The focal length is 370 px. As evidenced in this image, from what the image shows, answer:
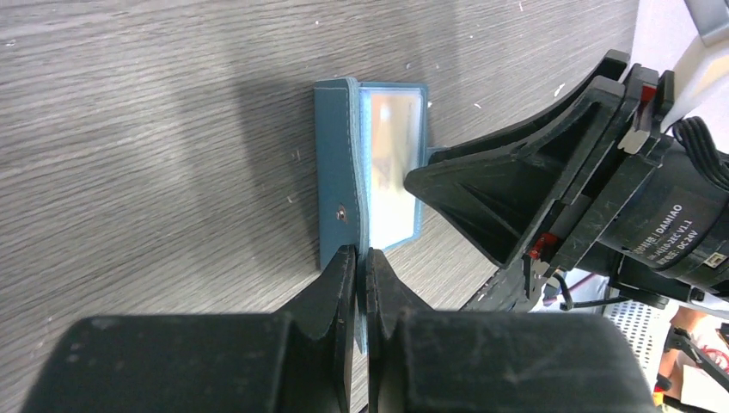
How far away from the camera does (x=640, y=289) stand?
1.303ft

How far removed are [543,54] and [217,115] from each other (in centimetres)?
32.4

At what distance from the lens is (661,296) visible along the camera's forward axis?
384mm

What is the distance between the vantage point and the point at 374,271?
0.363ft

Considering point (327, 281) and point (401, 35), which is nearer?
point (327, 281)

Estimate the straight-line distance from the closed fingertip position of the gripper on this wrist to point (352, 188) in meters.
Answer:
0.031

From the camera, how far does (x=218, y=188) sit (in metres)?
0.159

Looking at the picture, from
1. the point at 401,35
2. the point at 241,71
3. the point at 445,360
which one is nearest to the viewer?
the point at 445,360

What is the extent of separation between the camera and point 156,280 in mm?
149

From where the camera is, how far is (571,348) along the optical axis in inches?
1.23

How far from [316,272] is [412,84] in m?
0.124

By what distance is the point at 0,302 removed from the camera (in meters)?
0.117

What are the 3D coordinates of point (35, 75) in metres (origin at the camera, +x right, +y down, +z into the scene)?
(-0.100, -0.040, 0.112)

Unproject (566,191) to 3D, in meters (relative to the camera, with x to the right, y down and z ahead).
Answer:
(0.090, -0.007, 0.165)

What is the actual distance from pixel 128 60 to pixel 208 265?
8.5 centimetres

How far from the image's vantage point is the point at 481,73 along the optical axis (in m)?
0.283

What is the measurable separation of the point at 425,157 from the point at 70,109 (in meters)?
0.184

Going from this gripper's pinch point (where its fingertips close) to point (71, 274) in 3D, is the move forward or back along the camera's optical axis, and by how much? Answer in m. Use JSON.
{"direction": "back", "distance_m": 0.021}

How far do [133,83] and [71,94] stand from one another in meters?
0.019

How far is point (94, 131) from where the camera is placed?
0.124 meters

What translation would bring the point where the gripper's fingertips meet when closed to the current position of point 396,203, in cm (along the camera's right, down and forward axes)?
(2.3, -2.1, 8.3)

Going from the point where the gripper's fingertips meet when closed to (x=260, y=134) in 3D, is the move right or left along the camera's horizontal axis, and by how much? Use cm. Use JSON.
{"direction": "left", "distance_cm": 4.4}

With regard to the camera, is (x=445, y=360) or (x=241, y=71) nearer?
(x=445, y=360)

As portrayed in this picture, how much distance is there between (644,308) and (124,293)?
0.880 m

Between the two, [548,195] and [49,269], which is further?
[548,195]

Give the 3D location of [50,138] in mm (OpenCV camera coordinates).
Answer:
(-100, -22, 117)

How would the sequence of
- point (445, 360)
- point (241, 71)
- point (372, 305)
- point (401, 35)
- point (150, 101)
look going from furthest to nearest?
point (401, 35) → point (241, 71) → point (150, 101) → point (372, 305) → point (445, 360)
